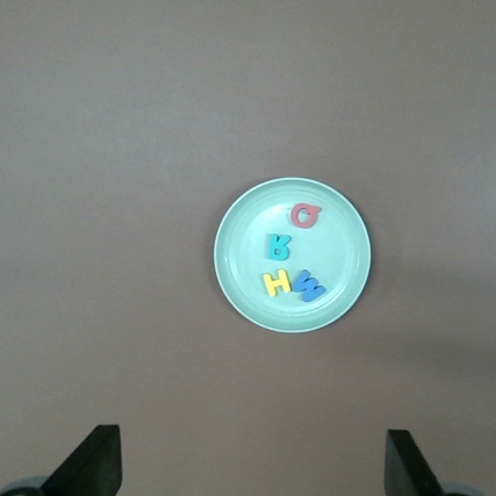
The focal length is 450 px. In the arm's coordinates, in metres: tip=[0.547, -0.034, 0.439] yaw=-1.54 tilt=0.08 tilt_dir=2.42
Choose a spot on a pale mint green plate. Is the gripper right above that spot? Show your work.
Pale mint green plate: pixel (333, 250)
Spot straight below the gripper: (292, 279)
Error right in the image ~ 0.054 m
Error up in the image ~ 0.039 m
Image right, in the arm's axes = (cos(yaw), sin(yaw)) = (cos(-1.54), sin(-1.54)) = (0.031, -1.000)
Image up, in the arm's axes = (-sin(yaw), cos(yaw)) = (1.000, 0.031)
Move = error right * image right + error up * image up = 0.054 * (0.031, -1.000) + 0.039 * (1.000, 0.031) = (0.041, -0.053) m
Target = tip + move = (0.547, -0.034) + (0.041, -0.053) = (0.588, -0.087) m
Distance to move = sqrt(0.041**2 + (-0.053)**2) = 0.067 m
Lined up (within 0.02 m)? 0.067 >= 0.02, so no
